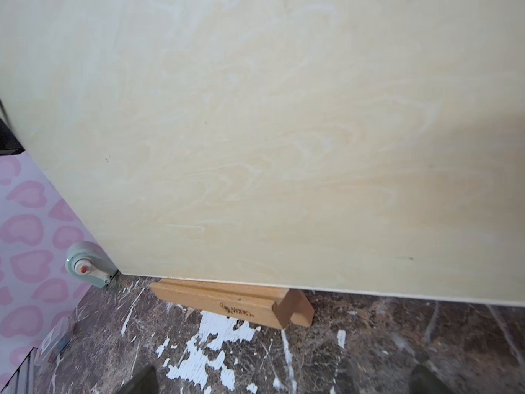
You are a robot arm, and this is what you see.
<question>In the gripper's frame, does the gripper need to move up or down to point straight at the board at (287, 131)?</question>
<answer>The gripper should go up.</answer>
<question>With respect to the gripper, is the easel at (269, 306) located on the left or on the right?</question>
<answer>Should be left.</answer>
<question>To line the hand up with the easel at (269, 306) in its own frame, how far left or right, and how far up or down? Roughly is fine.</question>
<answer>Move 1cm to the left and 4cm down.</answer>
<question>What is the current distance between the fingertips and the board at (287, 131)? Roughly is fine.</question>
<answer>approx 8cm</answer>
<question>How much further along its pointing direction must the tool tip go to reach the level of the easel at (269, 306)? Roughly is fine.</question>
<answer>6cm in the pointing direction.</answer>
